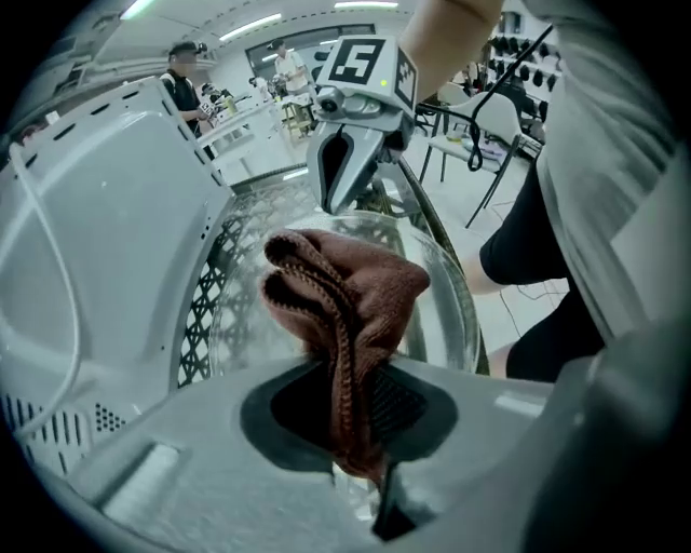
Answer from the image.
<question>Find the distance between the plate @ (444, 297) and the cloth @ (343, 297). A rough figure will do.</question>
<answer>~10 centimeters</answer>
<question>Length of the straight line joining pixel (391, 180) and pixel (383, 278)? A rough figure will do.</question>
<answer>~22 centimeters</answer>
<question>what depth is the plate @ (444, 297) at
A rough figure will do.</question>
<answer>~13 centimeters</answer>
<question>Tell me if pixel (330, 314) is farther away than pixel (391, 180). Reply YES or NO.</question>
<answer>NO</answer>
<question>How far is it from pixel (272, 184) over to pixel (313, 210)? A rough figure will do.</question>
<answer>~15 centimeters</answer>
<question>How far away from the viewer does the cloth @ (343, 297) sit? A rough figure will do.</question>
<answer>~9 centimeters</answer>
